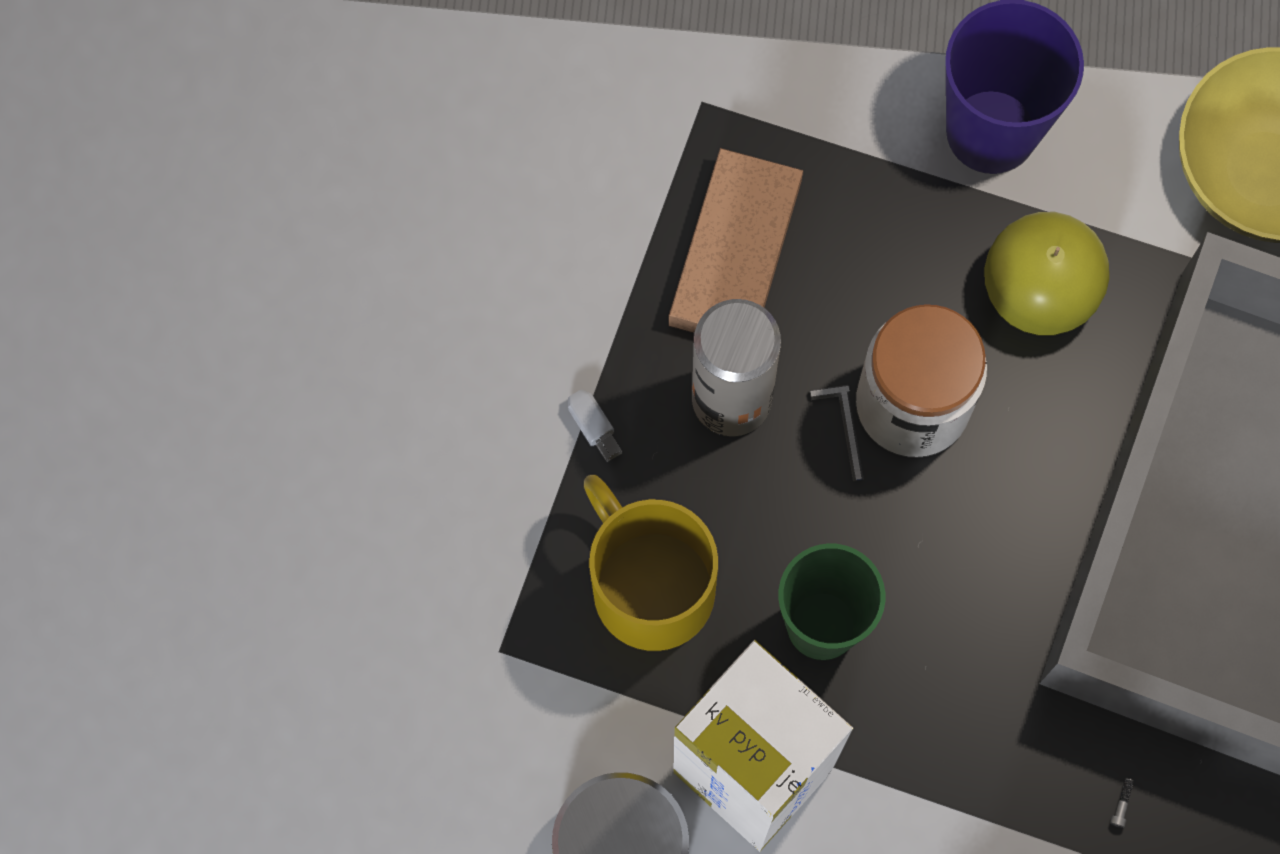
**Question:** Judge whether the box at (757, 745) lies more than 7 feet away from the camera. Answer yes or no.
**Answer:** No.

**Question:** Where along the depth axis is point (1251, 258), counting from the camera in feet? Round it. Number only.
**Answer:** 5

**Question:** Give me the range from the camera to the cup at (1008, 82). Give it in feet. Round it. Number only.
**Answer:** 5

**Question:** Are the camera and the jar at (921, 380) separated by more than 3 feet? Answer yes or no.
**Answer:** Yes.

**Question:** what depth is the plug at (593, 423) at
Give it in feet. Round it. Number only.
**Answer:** 5

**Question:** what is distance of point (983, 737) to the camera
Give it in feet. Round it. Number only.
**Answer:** 5

